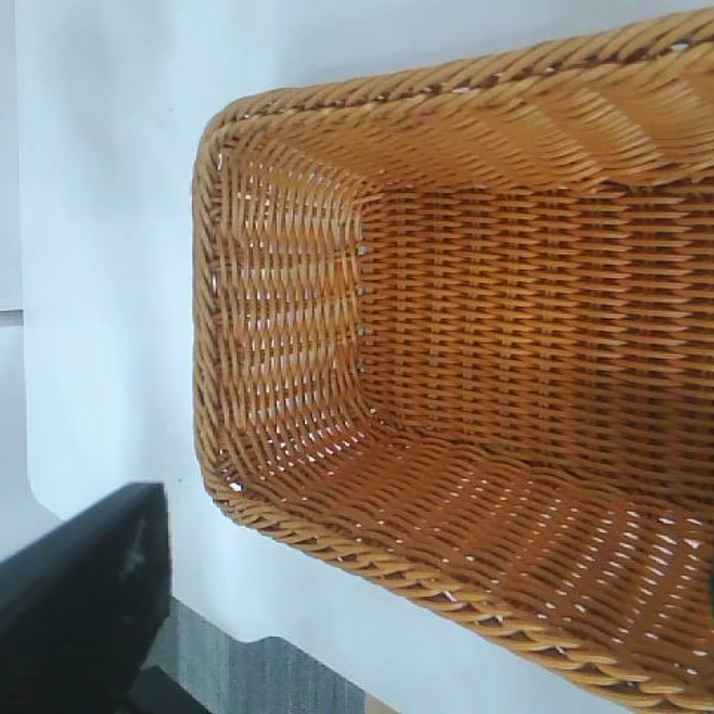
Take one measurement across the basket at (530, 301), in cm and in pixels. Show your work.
True size ≈ 18.7 cm
Opposite edges: (539, 45), (544, 664)
Size in pixels = √((544 - 539)² + (664 - 45)²) = 619 px
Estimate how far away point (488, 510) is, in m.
0.307
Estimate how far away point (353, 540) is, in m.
0.301
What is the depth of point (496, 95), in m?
0.234
